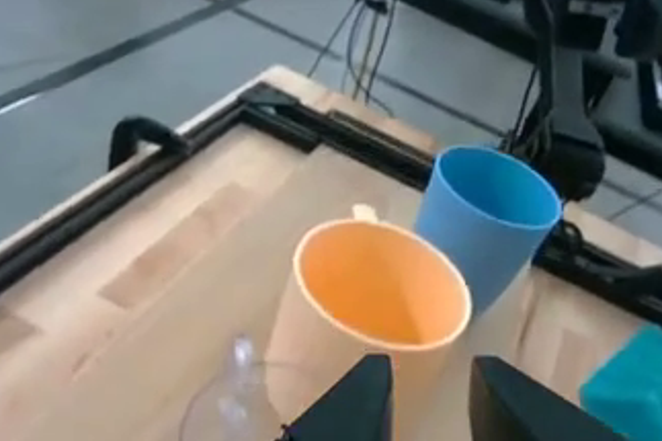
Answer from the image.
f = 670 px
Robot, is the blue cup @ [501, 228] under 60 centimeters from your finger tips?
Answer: Yes.
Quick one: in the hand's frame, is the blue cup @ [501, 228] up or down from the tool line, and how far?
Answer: Down: 6.8 centimeters.
